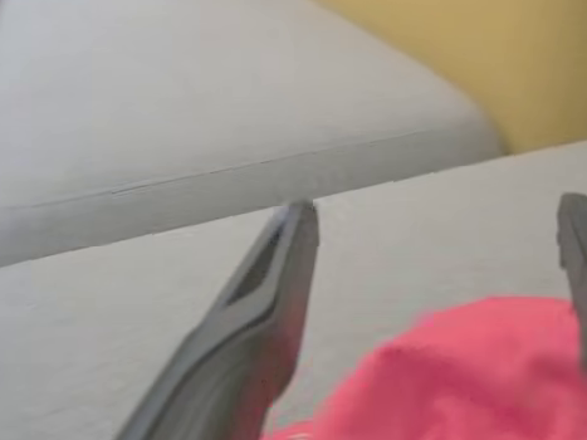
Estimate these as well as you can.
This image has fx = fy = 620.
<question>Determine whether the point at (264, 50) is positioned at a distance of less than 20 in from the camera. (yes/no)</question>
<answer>No.</answer>
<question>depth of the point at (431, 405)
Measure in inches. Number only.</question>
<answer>7.2</answer>
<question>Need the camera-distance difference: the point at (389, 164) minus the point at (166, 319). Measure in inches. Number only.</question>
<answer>11.3</answer>
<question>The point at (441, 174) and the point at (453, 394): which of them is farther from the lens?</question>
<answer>point at (441, 174)</answer>
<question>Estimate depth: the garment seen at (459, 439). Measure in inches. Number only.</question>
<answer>7.0</answer>
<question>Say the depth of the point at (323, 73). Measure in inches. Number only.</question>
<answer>28.8</answer>
